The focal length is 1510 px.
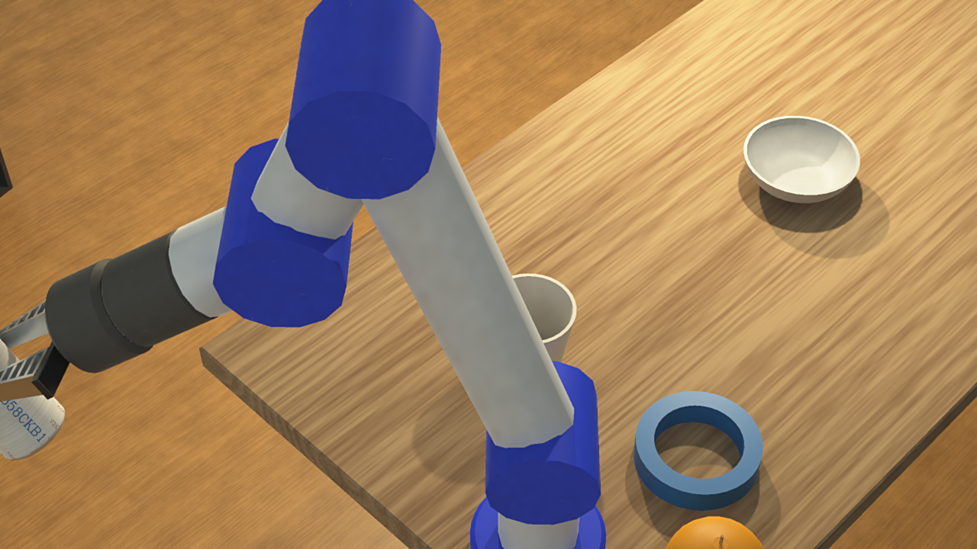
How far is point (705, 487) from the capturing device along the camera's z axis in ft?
4.080

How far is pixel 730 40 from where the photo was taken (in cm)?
167.0

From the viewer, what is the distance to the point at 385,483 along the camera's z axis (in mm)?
1275

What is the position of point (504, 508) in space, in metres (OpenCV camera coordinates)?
(0.011, 0.170, 1.098)

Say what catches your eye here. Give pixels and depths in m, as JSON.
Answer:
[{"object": "bowl", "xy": [801, 158], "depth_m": 1.537}]

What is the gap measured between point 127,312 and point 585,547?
42.2 cm

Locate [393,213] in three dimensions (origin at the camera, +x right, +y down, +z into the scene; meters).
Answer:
(-0.056, -0.036, 0.894)

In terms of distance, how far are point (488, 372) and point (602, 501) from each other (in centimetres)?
30.4

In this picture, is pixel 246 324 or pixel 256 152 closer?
pixel 256 152

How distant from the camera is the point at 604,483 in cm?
127.5

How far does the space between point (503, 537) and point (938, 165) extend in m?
0.652

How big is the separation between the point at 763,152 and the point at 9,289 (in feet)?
4.461

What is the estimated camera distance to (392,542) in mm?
2086

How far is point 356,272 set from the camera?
1.436m

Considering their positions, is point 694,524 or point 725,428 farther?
point 725,428

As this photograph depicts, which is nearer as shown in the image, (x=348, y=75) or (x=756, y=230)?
(x=348, y=75)

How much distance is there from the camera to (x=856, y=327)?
139.1cm

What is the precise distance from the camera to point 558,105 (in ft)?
5.238
